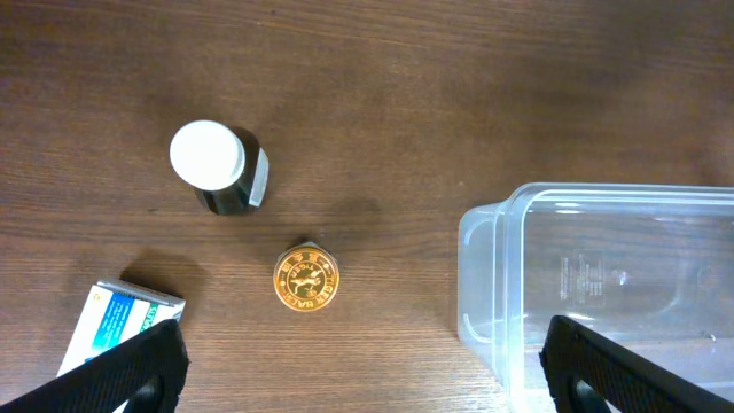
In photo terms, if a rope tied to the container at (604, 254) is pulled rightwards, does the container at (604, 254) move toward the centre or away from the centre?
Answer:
away from the centre
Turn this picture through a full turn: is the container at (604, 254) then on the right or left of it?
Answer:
right
